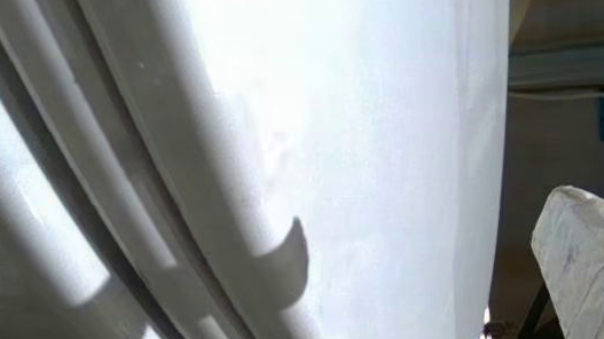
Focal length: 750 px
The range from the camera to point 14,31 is 0.117 metres.
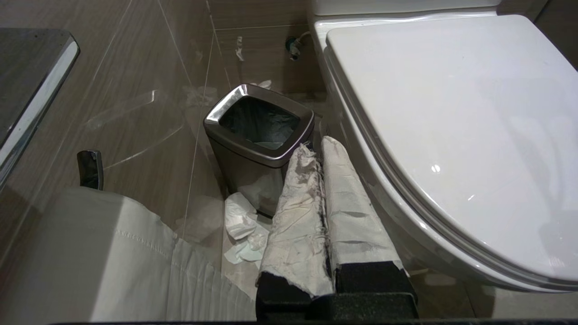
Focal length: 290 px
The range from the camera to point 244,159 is 0.603 metres.
